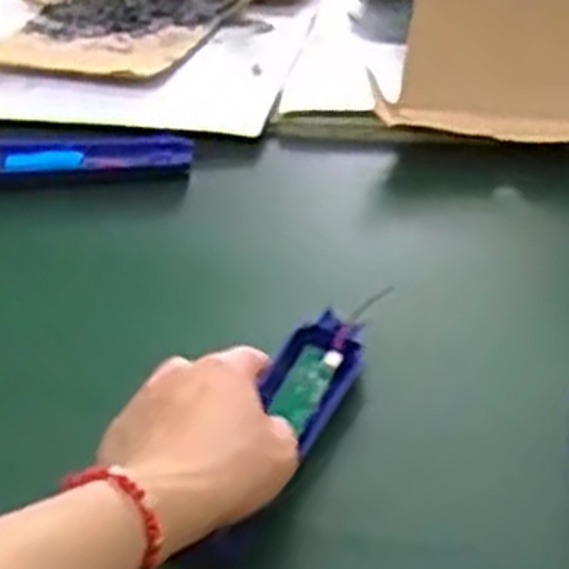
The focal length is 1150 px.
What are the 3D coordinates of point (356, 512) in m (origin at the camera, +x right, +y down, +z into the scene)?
(0.035, 0.110, 0.564)

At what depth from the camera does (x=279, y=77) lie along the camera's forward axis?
869 mm

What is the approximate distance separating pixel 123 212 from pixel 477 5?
0.32m

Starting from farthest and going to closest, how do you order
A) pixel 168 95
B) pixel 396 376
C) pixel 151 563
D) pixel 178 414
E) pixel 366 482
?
1. pixel 168 95
2. pixel 396 376
3. pixel 366 482
4. pixel 178 414
5. pixel 151 563

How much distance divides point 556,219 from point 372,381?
20.1 centimetres

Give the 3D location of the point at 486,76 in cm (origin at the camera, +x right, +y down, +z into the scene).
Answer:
(14.8, -15.3, 85.0)

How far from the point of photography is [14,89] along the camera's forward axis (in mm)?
878

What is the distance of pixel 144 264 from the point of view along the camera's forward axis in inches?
29.20

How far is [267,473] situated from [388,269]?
0.29 m

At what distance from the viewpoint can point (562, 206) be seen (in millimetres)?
762

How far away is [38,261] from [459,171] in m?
0.29

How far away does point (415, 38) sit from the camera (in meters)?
0.86

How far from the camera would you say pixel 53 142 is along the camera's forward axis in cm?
79.9

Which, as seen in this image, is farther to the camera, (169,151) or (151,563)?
(169,151)

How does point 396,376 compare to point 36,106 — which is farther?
point 36,106

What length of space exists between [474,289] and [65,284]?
257 millimetres

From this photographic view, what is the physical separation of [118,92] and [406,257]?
0.26m

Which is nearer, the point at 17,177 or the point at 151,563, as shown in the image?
the point at 151,563

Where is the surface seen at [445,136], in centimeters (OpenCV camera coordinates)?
(11.0, -10.1, 79.0)

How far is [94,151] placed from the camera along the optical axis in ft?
2.59

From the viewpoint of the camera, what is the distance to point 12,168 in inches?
30.33

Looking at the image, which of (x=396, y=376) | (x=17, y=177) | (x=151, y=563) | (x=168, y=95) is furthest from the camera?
(x=168, y=95)

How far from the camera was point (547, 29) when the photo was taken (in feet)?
2.83
